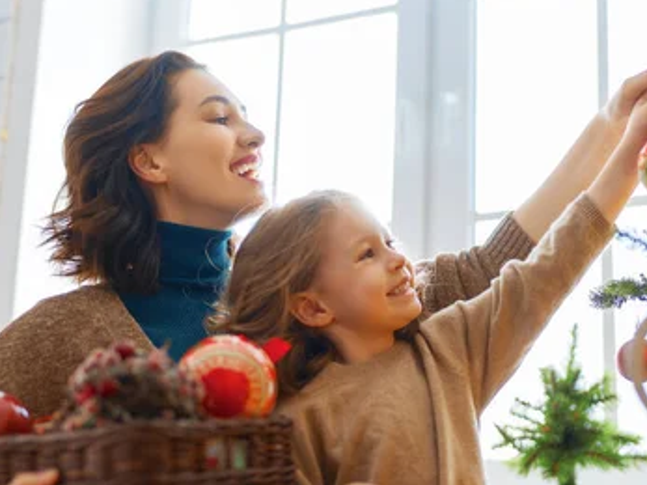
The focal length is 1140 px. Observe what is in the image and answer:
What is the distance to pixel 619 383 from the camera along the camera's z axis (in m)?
2.09

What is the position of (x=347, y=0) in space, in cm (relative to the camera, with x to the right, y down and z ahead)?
(5, -54, 258)

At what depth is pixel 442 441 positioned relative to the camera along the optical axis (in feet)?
3.97

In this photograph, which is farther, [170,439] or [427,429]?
[427,429]

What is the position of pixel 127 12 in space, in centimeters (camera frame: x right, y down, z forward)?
(-48, -56, 278)

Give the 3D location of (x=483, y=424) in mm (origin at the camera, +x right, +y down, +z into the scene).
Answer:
(316, 358, 2245)

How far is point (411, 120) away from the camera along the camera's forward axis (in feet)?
7.84

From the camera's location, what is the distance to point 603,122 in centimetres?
139

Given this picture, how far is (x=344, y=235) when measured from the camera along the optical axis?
1.36m

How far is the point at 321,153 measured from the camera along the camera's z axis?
254 cm

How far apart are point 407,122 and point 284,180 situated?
0.33 m

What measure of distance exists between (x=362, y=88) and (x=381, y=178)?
0.22 metres

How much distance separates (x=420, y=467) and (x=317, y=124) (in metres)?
1.46

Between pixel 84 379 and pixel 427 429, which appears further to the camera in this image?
pixel 427 429

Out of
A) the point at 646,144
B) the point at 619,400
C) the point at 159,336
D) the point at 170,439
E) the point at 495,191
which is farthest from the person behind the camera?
the point at 495,191

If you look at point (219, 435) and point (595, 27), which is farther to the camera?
point (595, 27)

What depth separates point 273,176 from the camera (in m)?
2.57

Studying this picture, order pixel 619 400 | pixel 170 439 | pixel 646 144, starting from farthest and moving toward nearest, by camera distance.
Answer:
pixel 619 400
pixel 646 144
pixel 170 439

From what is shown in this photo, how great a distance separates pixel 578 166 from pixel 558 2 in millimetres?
1021

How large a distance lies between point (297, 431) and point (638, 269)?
105cm

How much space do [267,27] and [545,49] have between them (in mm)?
682

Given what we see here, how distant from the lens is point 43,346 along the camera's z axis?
1.42 meters

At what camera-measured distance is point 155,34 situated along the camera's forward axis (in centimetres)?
281
